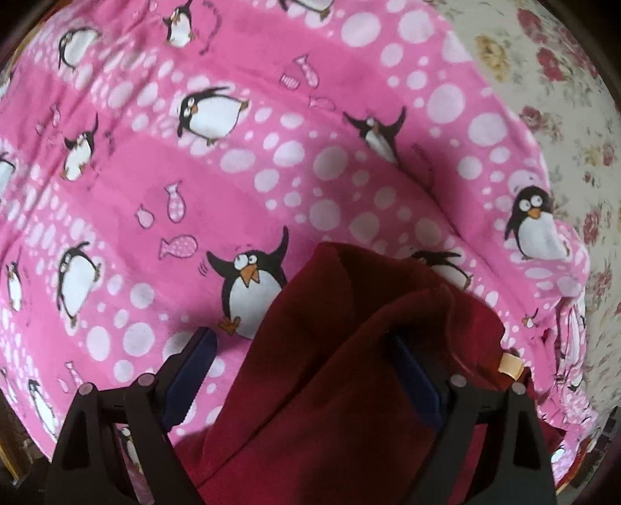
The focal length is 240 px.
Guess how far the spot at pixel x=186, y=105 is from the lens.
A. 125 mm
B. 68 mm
A.

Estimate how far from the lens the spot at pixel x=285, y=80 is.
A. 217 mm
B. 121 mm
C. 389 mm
B.

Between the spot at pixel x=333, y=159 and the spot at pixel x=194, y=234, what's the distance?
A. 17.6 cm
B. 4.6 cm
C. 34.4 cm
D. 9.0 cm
D.

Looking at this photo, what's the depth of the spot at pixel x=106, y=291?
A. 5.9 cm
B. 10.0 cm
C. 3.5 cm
B.

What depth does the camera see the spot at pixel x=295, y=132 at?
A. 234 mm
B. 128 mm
B.

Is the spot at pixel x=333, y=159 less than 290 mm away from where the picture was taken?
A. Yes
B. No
A.

